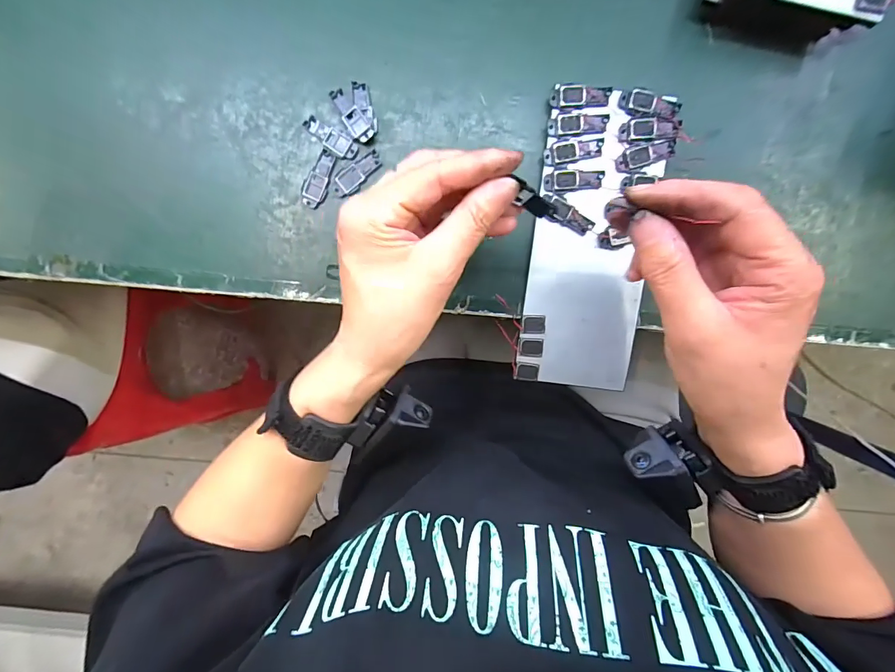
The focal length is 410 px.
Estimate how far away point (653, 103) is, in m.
0.271
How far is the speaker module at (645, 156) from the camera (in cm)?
27.7
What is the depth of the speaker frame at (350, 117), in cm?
28.3
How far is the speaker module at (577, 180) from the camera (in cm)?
27.9
